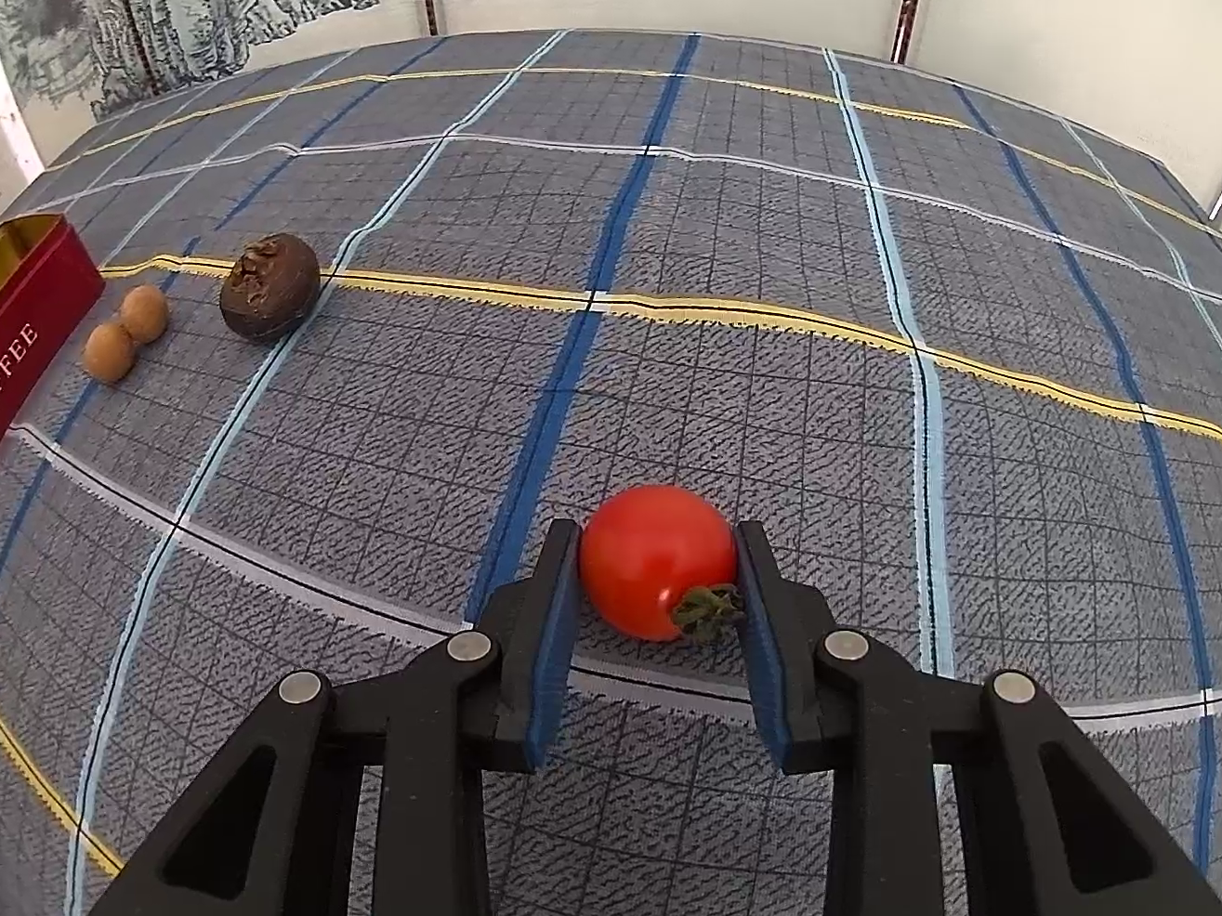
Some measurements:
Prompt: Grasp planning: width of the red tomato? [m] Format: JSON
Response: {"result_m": 0.030}

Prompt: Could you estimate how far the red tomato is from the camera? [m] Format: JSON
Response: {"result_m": 0.098}

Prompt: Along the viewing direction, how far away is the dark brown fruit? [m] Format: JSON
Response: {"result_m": 0.160}

